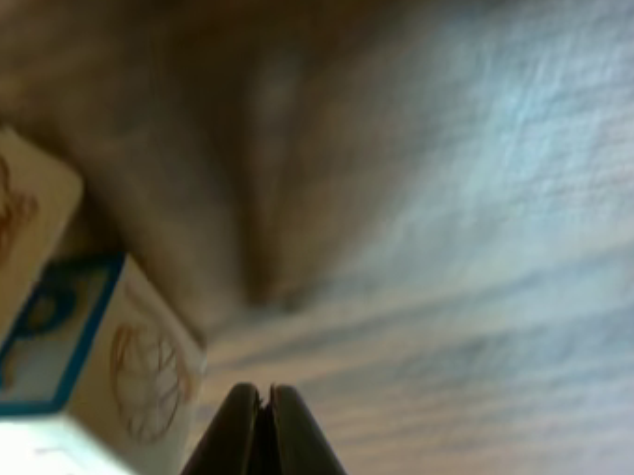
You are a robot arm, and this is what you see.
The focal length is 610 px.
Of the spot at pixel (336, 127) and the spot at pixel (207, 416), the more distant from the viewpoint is the spot at pixel (207, 416).
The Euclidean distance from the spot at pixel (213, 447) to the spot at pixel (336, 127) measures 4.2 cm.
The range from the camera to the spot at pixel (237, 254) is 9.7 cm.
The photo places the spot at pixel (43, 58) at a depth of 7.3 cm.
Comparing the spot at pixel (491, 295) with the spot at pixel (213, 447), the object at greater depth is the spot at pixel (491, 295).
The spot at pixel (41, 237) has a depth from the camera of 7.7 cm.
